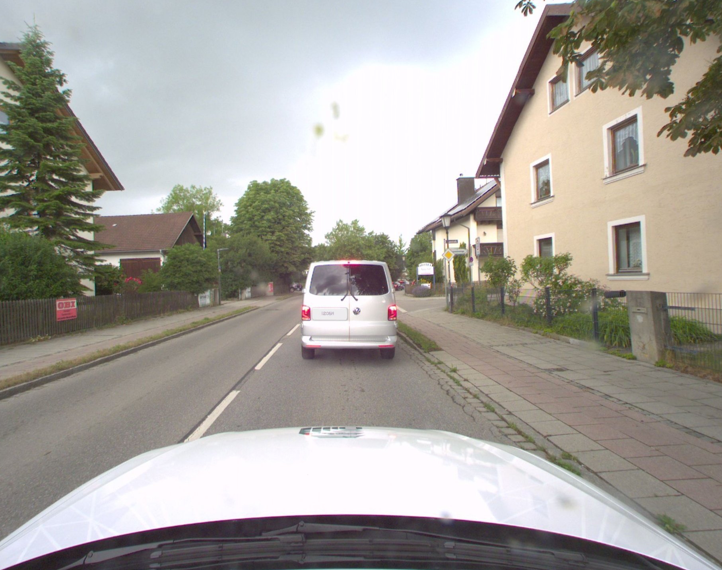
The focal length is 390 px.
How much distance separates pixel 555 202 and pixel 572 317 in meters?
6.70

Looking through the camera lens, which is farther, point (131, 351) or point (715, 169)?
point (715, 169)

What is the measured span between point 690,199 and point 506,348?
18.6ft

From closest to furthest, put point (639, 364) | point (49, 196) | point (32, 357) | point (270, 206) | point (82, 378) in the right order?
point (82, 378)
point (639, 364)
point (32, 357)
point (49, 196)
point (270, 206)

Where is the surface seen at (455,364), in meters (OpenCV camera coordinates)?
(1.60, 1.38, 7.01)

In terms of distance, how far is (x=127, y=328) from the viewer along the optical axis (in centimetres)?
1240

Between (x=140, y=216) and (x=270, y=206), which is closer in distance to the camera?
(x=140, y=216)

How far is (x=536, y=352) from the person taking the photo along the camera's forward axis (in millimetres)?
7777

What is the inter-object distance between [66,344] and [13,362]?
2.33 m

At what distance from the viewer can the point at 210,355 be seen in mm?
7967

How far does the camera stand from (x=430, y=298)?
3024cm

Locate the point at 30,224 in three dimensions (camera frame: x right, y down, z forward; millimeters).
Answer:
(-10030, -1789, 10711)

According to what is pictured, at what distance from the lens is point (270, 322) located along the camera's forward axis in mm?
14884

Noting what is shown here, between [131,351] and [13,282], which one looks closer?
[131,351]

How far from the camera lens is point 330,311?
23.3 feet

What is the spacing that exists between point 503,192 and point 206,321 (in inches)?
539

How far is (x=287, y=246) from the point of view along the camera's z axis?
44.6 metres

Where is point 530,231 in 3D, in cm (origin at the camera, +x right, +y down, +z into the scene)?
(655, -210, 1588)

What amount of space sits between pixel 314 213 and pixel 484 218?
2386 centimetres

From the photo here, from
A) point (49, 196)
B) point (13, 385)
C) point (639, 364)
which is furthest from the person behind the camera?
point (49, 196)

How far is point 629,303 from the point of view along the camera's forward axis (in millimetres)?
6860

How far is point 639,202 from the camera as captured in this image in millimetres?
10926

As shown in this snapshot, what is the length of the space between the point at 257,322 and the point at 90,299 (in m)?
5.71
